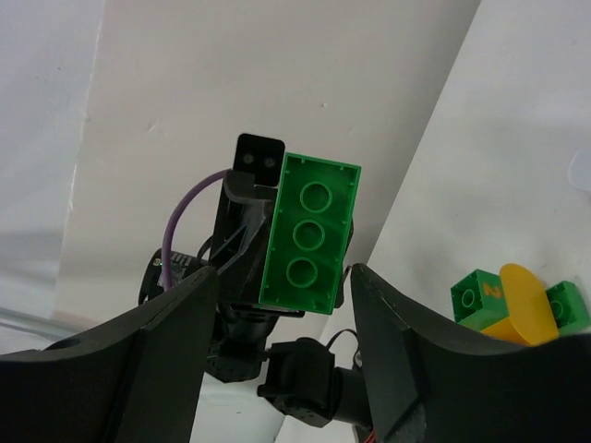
Is the point at x=264, y=415 more remote from the camera than the point at x=395, y=326? Reply YES or NO. YES.
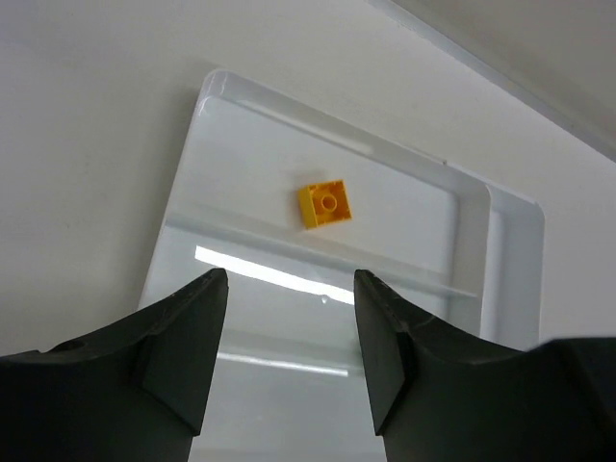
Is the point at x=213, y=236 more remote from the camera than the point at x=408, y=266? Reply YES or NO. NO.
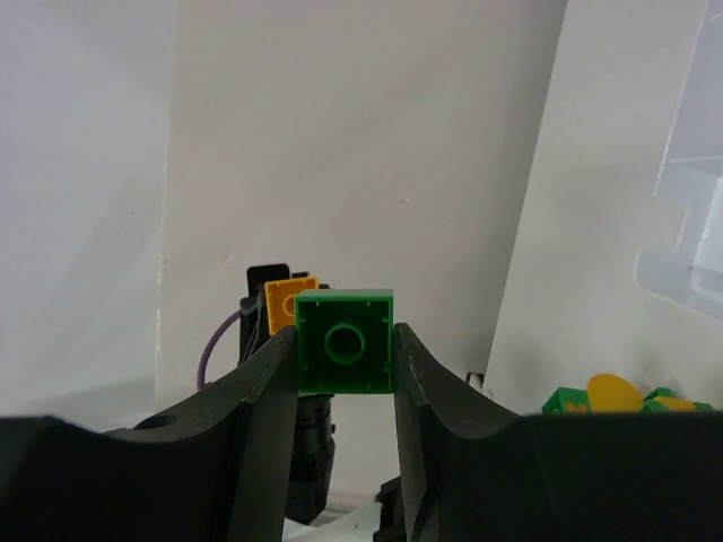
Is the point at x=23, y=234 more remote from the camera than the point at x=354, y=57? Reply YES or NO. YES.
